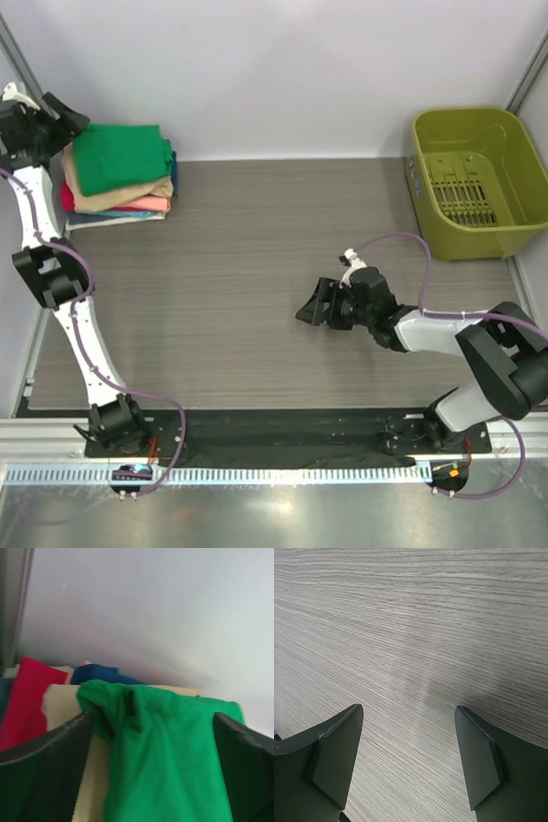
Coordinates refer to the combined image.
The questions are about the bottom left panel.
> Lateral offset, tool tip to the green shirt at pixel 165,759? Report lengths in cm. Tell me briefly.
0.7 cm to the right, roughly.
